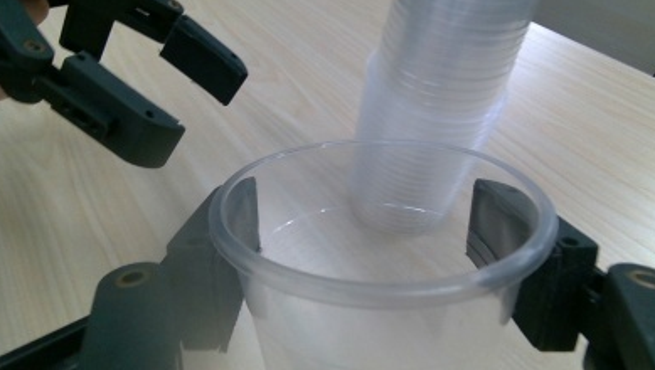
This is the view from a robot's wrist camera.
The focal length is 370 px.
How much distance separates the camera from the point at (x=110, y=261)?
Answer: 20.2 centimetres
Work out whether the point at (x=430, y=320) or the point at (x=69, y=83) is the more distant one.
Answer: The point at (x=69, y=83)
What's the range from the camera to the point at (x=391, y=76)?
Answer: 16.6 centimetres
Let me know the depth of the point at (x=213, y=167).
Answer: 25.3 centimetres
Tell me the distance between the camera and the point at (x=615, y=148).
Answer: 29.9 centimetres
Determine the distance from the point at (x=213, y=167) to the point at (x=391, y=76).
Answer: 14.4 centimetres
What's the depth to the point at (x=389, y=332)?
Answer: 6.3 centimetres
